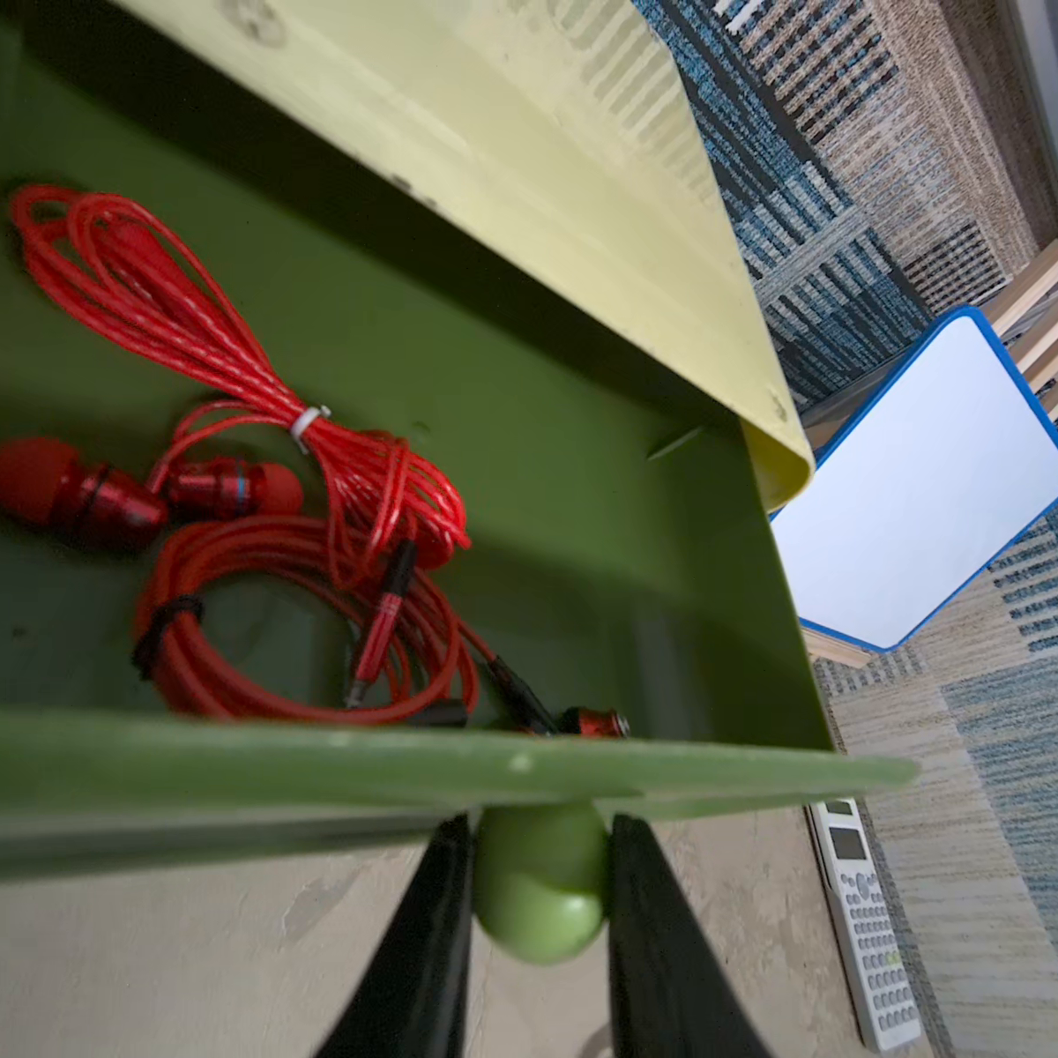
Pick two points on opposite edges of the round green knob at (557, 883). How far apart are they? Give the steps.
True span ~ 1.8 cm
Endpoints: (474, 880), (605, 885)
Apparent span = sqrt((605 - 474)**2 + (885 - 880)**2) = 131 px
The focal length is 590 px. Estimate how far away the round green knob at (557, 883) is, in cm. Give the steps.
Depth = focal length * true span / apparent span = 590 * 1.8 / 131 = 8.1 cm
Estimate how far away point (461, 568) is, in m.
0.141
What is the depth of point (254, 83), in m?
0.076
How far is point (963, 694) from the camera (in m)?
0.581
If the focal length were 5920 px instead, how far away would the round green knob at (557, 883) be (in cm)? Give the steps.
Depth = focal length * true span / apparent span = 5920 * 1.8 / 131 = 81.3 cm
